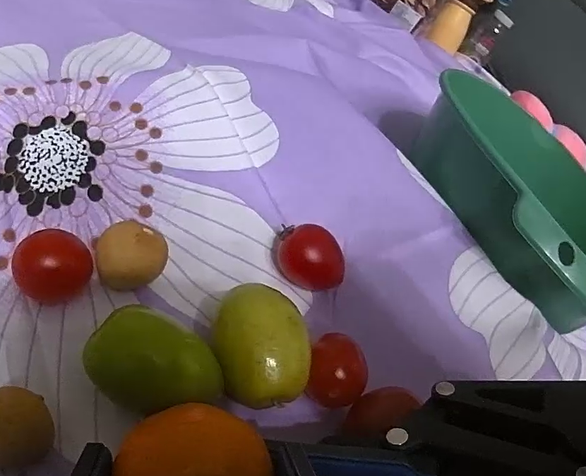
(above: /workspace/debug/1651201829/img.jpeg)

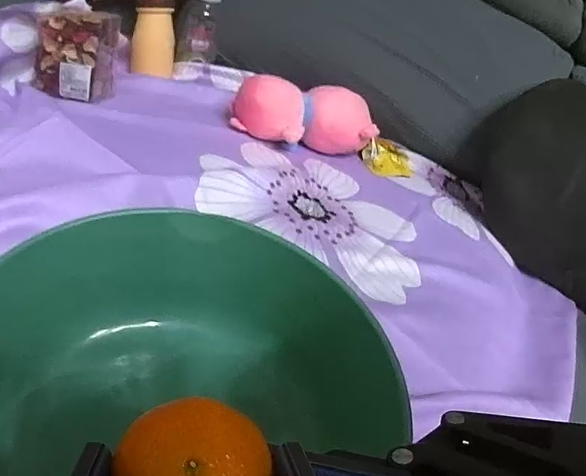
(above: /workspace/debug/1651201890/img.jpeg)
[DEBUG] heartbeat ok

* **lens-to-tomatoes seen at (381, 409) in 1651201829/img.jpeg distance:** 142 millimeters
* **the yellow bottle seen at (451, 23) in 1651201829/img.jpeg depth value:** 716 millimeters
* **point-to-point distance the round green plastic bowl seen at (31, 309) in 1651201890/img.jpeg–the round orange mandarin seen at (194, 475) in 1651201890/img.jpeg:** 151 millimeters
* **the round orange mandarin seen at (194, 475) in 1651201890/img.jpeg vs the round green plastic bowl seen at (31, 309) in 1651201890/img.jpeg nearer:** the round orange mandarin
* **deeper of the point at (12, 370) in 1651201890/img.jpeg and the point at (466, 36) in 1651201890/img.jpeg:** the point at (466, 36) in 1651201890/img.jpeg
